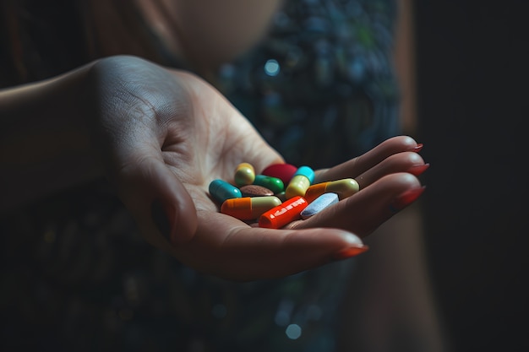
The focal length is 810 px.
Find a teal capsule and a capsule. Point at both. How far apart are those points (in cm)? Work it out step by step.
Teal capsule: at (223, 191), depth ≈ 28.7 cm
Capsule: at (249, 207), depth ≈ 28.1 cm
Gap in the image plane ≈ 1.1 cm
Depth gap = 28.7 − 28.1 = 0.6 cm
Total distance = √(gap in the image plane² + depth gap²) = √(1.1² + 0.6²) = 1.3 cm
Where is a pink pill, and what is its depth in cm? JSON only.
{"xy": [280, 171], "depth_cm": 31.7}
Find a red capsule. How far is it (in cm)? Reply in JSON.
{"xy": [283, 213], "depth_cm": 27.0}
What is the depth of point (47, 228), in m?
0.365
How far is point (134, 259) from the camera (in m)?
0.367
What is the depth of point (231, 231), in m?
0.241
